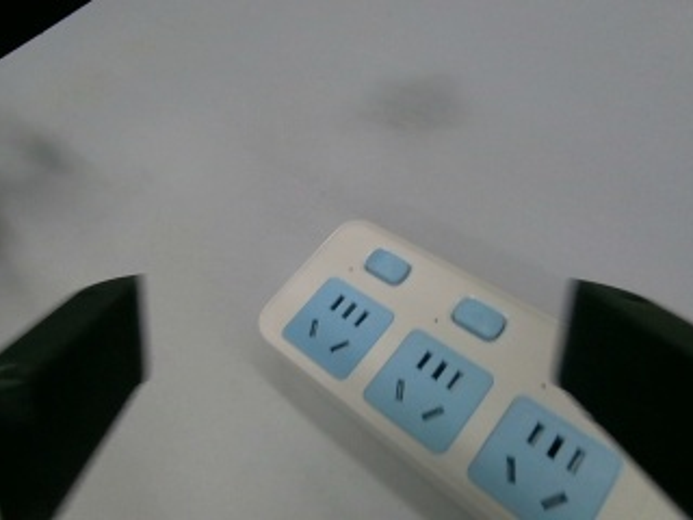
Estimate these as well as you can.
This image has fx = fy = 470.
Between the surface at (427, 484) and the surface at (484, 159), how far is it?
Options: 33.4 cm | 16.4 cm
16.4 cm
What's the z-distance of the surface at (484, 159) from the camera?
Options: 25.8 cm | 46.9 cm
25.8 cm
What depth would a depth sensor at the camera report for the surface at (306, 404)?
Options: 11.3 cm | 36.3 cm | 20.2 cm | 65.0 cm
20.2 cm
